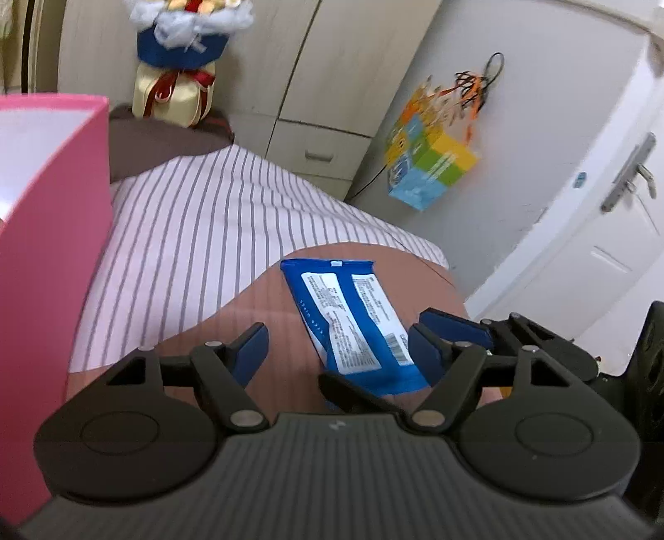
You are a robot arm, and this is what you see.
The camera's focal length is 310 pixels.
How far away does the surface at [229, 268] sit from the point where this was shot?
~9.1 in
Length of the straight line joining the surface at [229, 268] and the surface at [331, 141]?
~33.9 in
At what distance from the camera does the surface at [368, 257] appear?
~12.4 in
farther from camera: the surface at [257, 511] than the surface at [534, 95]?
no
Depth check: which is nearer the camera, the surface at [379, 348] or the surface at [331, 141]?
the surface at [379, 348]
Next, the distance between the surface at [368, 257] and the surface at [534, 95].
~20.7 in
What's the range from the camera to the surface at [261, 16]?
~24.1 in
